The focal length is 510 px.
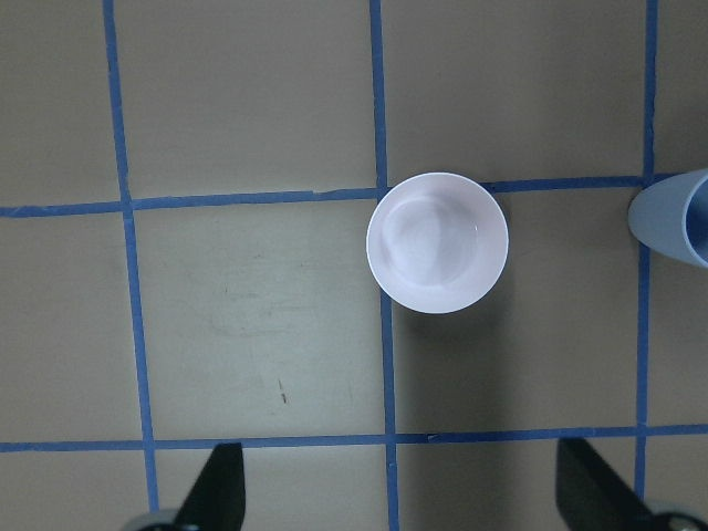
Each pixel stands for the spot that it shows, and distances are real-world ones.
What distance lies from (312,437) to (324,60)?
0.35 m

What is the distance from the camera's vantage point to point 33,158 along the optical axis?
476mm

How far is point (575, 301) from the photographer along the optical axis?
476 mm

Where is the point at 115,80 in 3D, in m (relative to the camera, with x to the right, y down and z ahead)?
(-0.219, -0.170, 0.465)

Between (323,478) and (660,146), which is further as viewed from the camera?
(323,478)

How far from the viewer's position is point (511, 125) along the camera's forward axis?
0.46 meters

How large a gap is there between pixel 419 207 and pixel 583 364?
0.704ft

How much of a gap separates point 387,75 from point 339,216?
0.433 feet

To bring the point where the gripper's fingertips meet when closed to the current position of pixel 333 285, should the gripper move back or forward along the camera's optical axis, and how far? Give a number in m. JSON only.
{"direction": "forward", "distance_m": 0.322}

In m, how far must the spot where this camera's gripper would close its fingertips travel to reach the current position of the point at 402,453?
0.36

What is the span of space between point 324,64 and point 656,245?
0.32 m

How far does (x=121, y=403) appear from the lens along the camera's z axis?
504 mm

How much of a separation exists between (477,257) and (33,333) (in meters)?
0.43

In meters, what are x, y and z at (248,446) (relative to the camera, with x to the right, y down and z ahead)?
(-0.107, 0.176, 0.506)

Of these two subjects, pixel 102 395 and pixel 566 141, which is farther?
pixel 102 395

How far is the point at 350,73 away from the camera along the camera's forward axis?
458 millimetres

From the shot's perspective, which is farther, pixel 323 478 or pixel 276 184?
pixel 323 478

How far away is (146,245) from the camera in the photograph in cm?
48.3

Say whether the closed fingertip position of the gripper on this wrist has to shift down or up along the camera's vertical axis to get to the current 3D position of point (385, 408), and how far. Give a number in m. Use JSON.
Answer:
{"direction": "down", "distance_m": 0.079}

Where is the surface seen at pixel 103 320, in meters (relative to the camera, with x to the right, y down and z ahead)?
(-0.244, 0.051, 0.494)

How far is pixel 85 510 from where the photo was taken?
20.44 inches

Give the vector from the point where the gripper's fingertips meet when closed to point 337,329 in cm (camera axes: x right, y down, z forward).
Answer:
(-3.0, 0.1, 32.7)

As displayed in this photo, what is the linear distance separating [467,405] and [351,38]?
355 millimetres

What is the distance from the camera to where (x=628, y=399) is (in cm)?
48.6

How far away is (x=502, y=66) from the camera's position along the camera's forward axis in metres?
0.45
